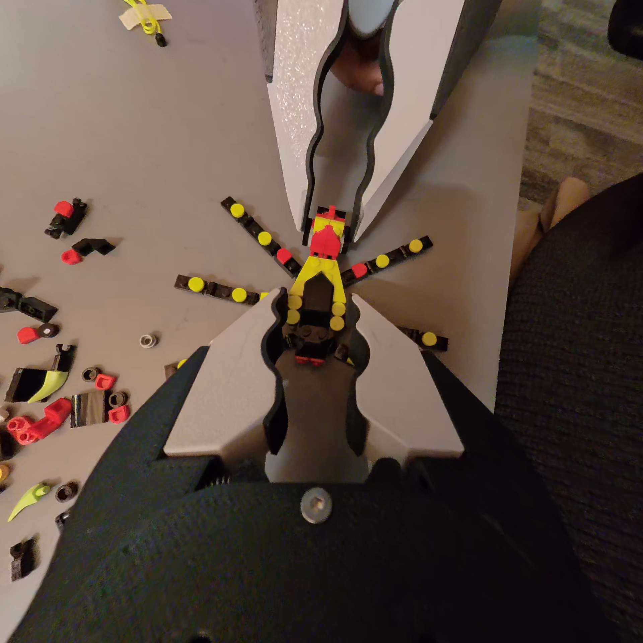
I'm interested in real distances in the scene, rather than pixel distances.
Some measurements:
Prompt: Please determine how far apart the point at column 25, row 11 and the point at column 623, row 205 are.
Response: ~44.5 centimetres.

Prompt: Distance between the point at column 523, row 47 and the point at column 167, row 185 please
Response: ~33.0 centimetres.

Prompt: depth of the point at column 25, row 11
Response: ~19.3 centimetres.

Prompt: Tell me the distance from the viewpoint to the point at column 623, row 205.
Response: ~18.7 centimetres.

